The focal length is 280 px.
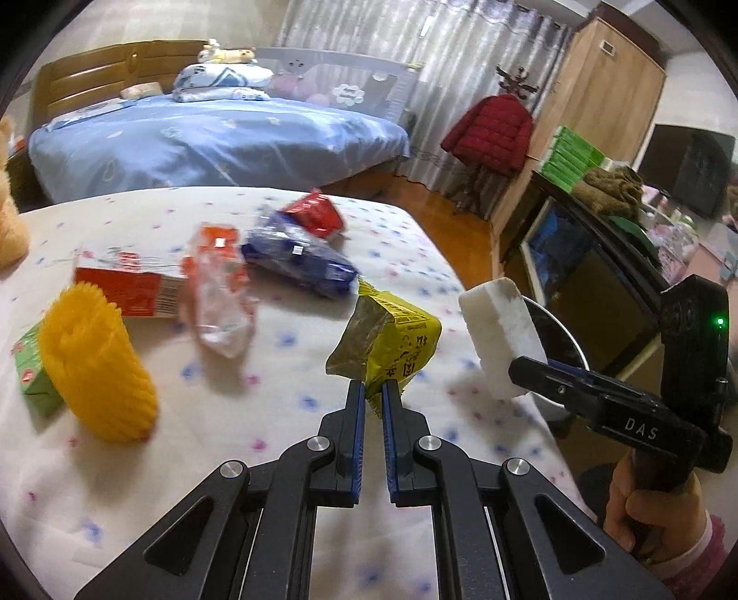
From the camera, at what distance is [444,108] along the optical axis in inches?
82.43

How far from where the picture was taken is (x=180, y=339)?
18.7 centimetres

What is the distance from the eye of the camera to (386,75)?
1.491 meters

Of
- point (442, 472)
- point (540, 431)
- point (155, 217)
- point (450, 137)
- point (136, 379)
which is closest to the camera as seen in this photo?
point (442, 472)

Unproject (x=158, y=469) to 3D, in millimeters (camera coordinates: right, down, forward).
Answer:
(-125, 92, 117)

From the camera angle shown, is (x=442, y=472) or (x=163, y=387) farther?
(x=163, y=387)

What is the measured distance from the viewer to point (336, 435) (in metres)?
0.083

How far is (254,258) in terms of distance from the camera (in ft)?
0.773

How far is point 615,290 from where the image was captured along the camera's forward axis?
1.424ft

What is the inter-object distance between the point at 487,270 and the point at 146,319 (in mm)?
1762

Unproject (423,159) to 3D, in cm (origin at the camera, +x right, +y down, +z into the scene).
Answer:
(48.9, -145.1, 244.5)

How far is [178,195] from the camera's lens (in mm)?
331

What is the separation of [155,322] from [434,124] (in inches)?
109.09

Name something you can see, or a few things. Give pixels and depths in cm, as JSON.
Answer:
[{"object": "flowered bedsheet", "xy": [250, 423], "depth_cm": 16.3}]

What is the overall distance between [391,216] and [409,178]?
242.5 centimetres

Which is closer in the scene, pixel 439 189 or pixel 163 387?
pixel 163 387

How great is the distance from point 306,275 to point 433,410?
0.152 m

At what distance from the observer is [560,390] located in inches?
6.32
